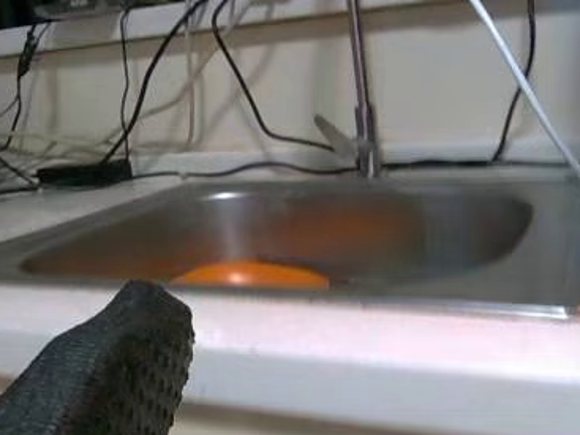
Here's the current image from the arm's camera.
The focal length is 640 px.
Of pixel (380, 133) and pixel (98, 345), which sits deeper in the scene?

pixel (380, 133)

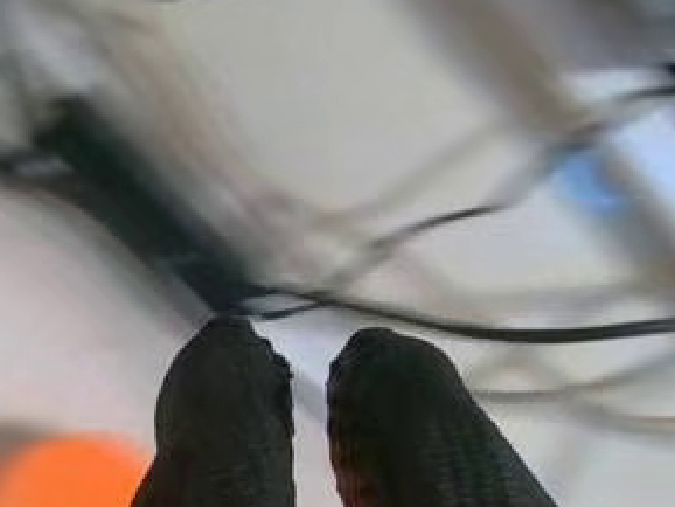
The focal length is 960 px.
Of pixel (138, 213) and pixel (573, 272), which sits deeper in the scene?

pixel (573, 272)

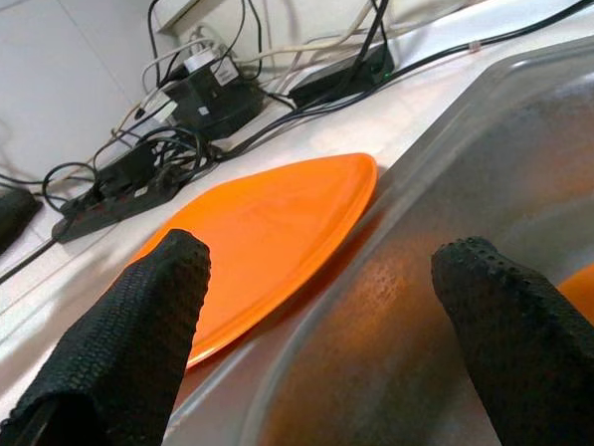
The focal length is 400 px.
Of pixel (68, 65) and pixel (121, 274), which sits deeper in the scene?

pixel (68, 65)

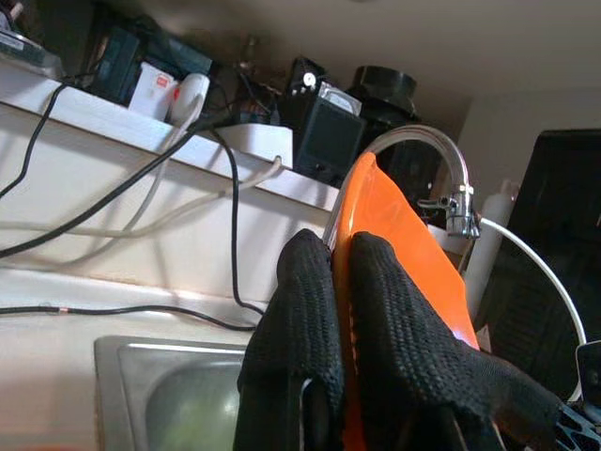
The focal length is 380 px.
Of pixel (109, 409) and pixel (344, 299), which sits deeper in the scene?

pixel (109, 409)

